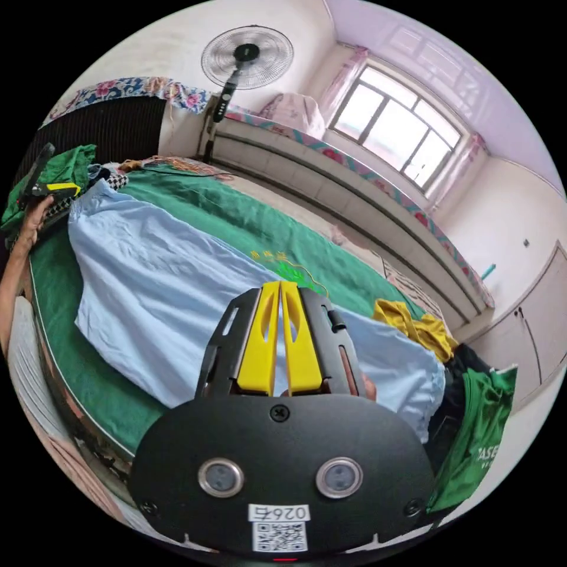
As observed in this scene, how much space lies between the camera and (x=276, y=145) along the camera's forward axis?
1.114 meters

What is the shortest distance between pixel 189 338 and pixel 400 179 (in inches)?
157.71

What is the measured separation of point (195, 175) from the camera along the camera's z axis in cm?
68.8

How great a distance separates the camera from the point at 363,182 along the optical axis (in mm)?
1119

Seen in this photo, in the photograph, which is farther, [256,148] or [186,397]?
[256,148]

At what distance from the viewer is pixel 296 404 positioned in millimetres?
47

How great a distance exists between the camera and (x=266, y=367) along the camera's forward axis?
67mm

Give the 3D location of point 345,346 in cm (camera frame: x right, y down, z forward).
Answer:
(2.8, 2.7, 7.3)

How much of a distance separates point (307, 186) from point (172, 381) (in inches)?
61.19

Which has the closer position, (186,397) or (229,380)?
(229,380)

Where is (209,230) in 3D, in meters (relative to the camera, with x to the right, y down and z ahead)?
(-0.258, -0.198, 0.509)

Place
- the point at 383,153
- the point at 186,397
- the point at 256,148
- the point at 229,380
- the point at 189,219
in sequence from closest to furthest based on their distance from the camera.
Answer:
1. the point at 229,380
2. the point at 186,397
3. the point at 189,219
4. the point at 256,148
5. the point at 383,153

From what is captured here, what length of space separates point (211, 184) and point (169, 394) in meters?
0.840

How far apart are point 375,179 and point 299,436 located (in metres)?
1.558

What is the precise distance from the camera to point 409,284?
0.860 meters

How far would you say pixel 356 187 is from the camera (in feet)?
3.840

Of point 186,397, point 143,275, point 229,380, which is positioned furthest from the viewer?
point 143,275

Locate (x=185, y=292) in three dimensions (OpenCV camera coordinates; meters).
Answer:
(-0.224, 0.006, 0.334)

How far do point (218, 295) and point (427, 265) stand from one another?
1.912m

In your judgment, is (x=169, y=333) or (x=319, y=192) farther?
(x=319, y=192)

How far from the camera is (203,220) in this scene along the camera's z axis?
532 mm

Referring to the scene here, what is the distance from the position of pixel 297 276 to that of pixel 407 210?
1.341 meters

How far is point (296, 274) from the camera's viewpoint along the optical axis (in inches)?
20.29
